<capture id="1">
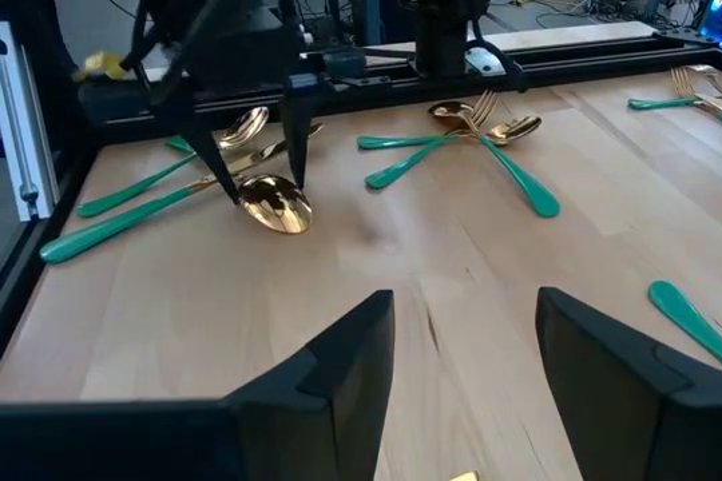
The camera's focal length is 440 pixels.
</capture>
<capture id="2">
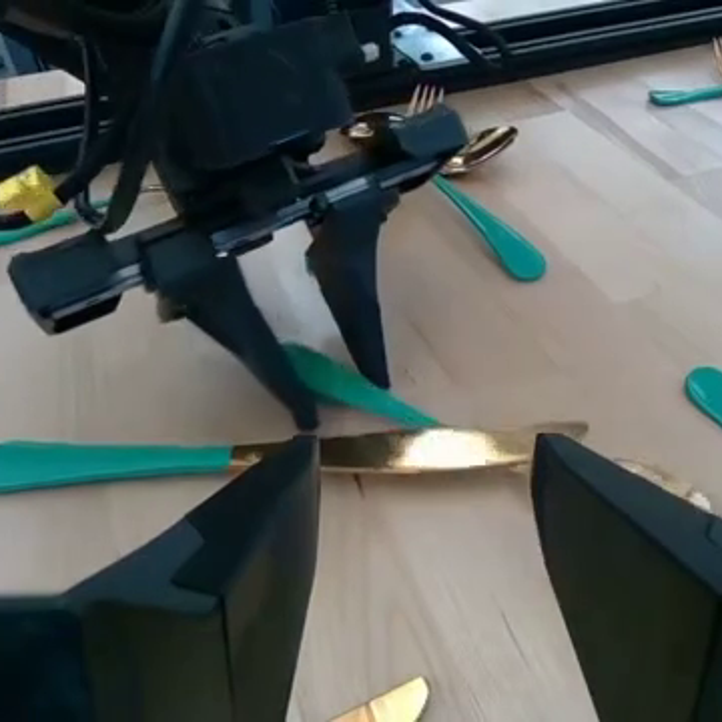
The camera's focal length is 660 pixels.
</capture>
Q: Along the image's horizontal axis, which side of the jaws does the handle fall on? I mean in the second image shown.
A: left
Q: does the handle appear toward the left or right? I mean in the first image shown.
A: left
